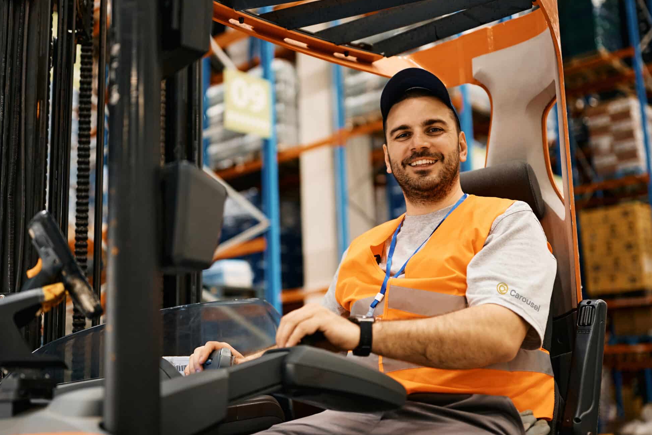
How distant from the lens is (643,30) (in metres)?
9.76

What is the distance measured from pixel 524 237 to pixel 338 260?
20.1ft

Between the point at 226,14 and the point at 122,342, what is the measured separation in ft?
4.77

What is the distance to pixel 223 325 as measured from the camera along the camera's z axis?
85.6 inches

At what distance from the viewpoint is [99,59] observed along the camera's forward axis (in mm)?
2734

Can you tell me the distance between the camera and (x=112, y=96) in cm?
107

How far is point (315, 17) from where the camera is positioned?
2296 mm

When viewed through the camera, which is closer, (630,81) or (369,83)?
(369,83)

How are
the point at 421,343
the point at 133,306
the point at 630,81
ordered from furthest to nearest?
the point at 630,81
the point at 421,343
the point at 133,306

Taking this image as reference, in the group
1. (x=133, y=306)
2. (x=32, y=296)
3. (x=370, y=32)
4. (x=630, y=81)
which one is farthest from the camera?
(x=630, y=81)

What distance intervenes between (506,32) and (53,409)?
1806mm

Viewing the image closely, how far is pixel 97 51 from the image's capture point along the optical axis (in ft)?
9.39

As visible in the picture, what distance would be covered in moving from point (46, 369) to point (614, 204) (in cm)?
957

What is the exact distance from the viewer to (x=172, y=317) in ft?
7.02

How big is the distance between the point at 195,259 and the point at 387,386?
0.44 metres

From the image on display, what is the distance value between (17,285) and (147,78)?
1.40 m

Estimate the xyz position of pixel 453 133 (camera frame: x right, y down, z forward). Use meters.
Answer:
(0.38, -0.25, 2.10)

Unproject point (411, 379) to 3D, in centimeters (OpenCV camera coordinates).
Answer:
(21, 41, 177)

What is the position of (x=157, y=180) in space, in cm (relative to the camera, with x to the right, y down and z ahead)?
(-26, -6, 107)

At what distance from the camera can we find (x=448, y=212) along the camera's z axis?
2091 mm

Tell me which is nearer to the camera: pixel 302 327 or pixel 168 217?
pixel 168 217

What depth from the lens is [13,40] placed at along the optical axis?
2.29 metres

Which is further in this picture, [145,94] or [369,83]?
[369,83]
